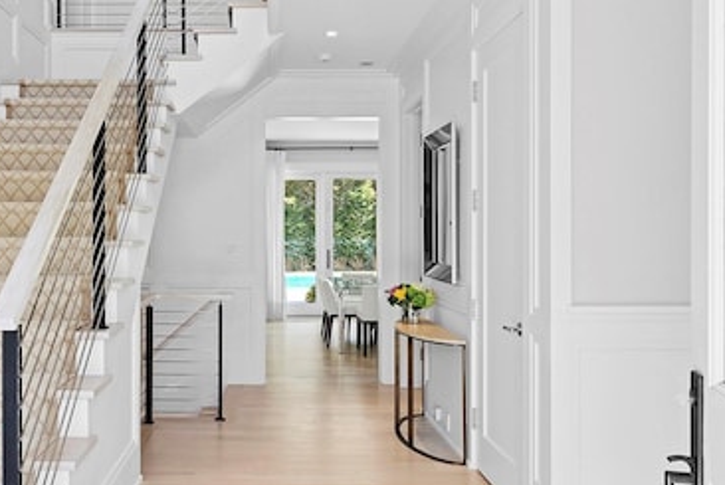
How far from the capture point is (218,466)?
431cm

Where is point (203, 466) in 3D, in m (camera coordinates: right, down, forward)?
(-0.89, 1.25, 4.29)

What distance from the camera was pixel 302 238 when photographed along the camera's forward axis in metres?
12.5

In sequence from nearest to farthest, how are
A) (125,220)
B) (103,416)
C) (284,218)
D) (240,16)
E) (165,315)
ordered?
(103,416)
(125,220)
(240,16)
(165,315)
(284,218)

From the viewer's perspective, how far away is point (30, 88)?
4815mm

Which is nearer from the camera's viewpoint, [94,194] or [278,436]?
[94,194]

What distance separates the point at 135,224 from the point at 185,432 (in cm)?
185

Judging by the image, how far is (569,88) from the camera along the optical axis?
3.24 metres

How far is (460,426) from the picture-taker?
190 inches

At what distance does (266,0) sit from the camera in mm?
5025

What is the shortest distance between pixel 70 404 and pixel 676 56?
271 centimetres

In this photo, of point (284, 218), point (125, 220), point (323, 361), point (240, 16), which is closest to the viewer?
point (125, 220)

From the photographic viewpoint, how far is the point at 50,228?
7.32 ft

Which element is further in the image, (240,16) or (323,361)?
(323,361)

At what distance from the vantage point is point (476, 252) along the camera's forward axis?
172 inches

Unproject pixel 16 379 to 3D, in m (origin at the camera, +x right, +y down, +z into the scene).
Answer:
(-0.92, 0.37, 1.99)

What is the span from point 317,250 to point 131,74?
8.42 meters

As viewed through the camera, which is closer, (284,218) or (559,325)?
(559,325)

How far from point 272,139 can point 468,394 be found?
8.02m

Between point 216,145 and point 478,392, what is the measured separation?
350cm

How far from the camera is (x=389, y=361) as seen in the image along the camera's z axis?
6.87m

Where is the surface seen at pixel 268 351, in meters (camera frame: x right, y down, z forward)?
(-1.09, 1.26, 8.92)

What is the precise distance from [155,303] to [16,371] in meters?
4.71
